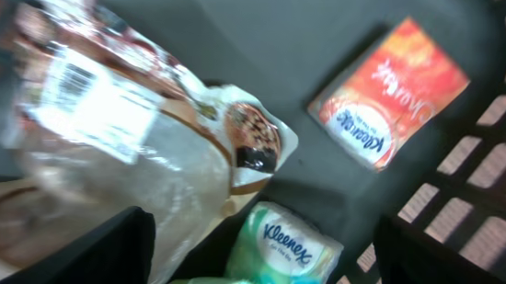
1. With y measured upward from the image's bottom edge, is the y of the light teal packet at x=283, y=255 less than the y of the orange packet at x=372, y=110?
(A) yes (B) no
(A) yes
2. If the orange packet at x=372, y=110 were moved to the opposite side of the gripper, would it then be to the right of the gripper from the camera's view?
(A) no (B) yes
(A) no
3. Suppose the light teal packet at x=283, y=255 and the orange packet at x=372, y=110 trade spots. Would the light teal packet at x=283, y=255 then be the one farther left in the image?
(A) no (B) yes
(A) no
